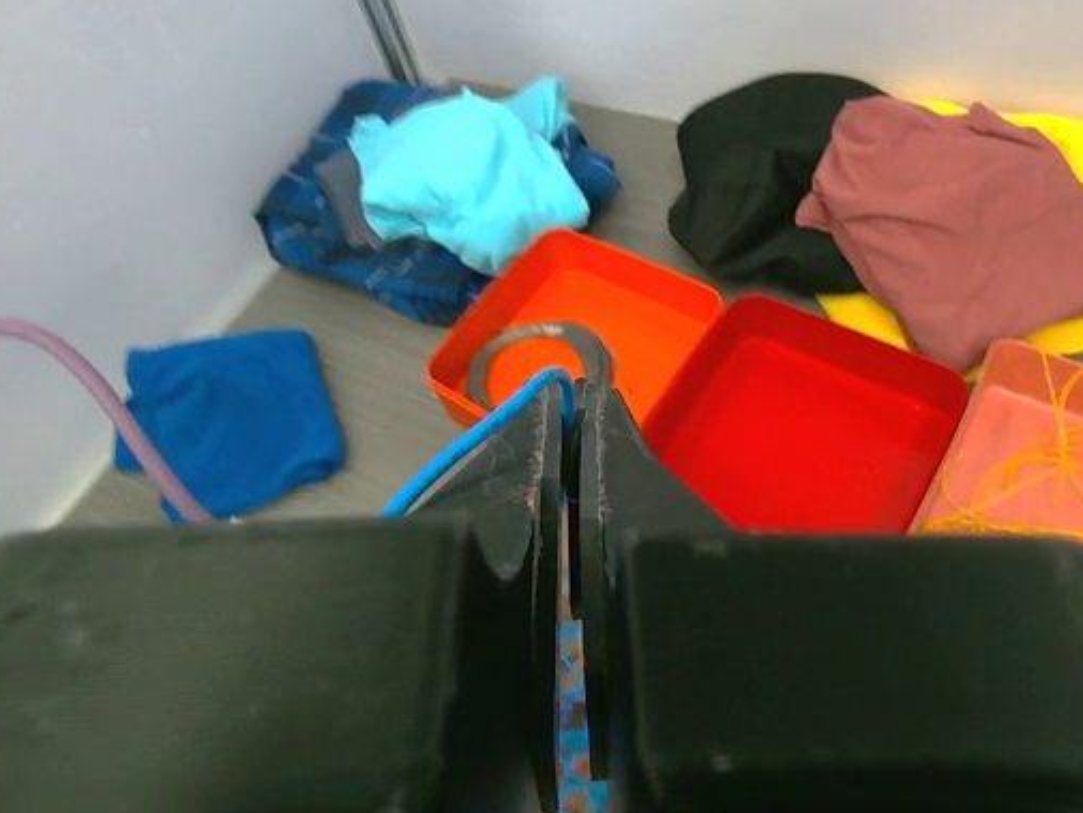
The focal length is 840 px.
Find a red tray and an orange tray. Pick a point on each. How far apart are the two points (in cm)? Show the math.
Red tray: pixel (807, 425), depth: about 63.6 cm
Orange tray: pixel (648, 312), depth: about 72.9 cm
Offset across the image: about 14.2 cm
Depth offset = 72.9 - 63.6 = 9.3 cm
Straight-line distance = sqrt(offset across the image^2 + depth offset^2) = sqrt(14.2^2 + 9.3^2) = 17.0 cm
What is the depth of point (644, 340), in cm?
71.2
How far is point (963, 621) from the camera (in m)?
0.031
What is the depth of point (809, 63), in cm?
74.9
